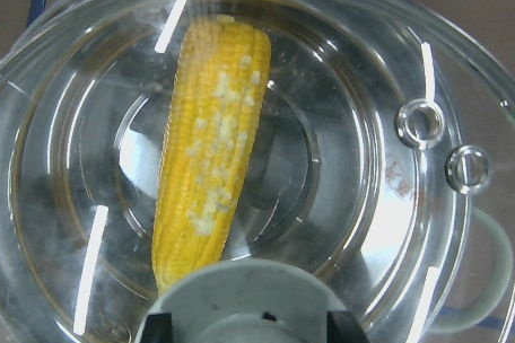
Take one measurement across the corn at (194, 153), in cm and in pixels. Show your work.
Actual size: about 4.7 cm
Edges: (164, 148), (249, 164)
Size in pixels = sqrt((249 - 164)^2 + (164 - 148)^2) = 86 px
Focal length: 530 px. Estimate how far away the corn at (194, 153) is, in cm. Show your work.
Distance = focal length * actual size / size in pixels = 530 * 4.7 / 86 = 29.0 cm
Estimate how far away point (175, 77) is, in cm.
27.9
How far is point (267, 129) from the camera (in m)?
0.31
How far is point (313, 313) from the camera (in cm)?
15.5
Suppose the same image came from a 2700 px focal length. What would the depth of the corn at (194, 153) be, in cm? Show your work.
Distance = focal length * actual size / size in pixels = 2700 * 4.7 / 86 = 147.6 cm
